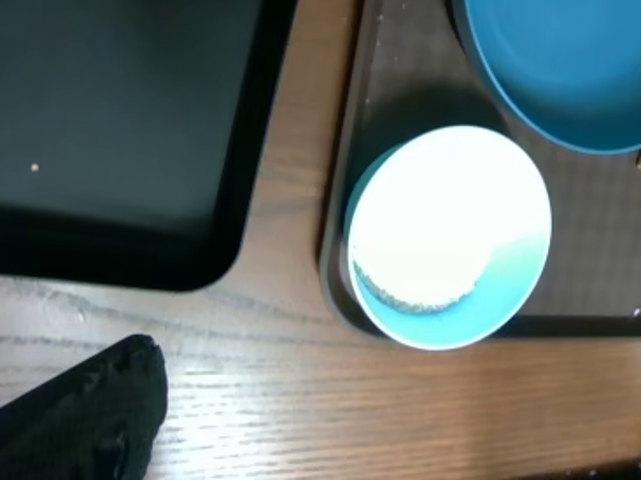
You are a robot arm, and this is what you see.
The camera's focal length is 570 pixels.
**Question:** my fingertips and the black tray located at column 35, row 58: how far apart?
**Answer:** 9.5 in

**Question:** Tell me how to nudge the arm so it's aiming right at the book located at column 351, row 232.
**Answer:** Not in this picture

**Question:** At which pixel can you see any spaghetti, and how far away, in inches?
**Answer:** No spaghetti in view

